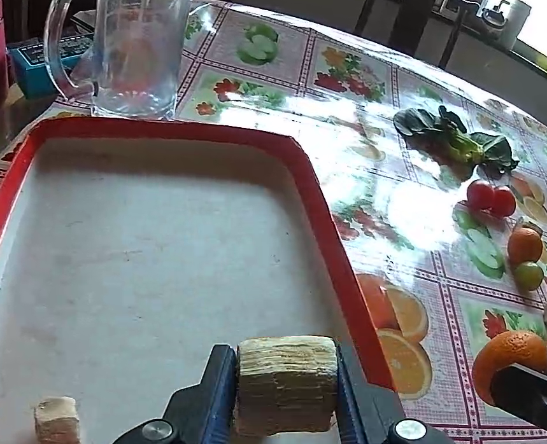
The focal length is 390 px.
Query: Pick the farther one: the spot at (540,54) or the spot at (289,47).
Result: spot at (540,54)
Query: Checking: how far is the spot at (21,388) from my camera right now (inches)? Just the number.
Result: 5.7
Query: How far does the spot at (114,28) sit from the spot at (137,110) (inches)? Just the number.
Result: 3.0
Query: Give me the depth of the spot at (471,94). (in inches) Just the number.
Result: 21.9
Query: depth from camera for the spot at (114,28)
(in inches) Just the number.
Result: 10.4
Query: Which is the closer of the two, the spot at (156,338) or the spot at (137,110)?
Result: spot at (156,338)
